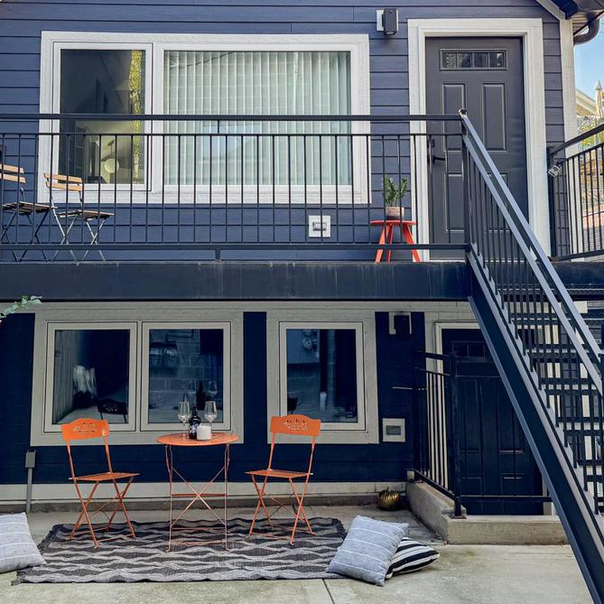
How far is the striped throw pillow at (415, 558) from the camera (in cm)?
534.4
